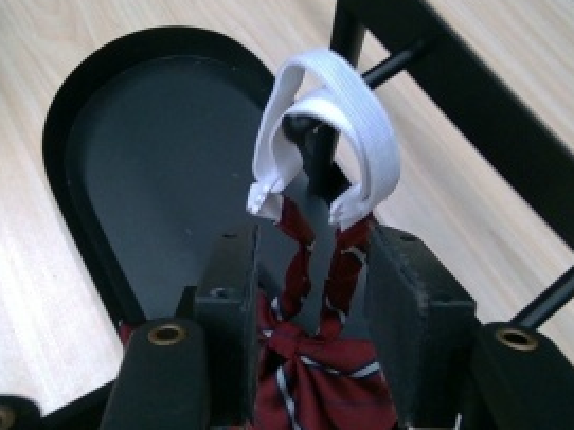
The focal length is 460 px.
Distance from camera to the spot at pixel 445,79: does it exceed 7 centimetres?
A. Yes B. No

A

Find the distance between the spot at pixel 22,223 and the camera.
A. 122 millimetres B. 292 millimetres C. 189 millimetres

B

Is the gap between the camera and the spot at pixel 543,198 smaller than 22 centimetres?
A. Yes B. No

A

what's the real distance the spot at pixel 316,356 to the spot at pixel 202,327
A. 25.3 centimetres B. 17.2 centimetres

B

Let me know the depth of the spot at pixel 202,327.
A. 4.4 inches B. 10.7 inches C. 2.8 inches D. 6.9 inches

C

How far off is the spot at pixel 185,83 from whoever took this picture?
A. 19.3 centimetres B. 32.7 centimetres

B

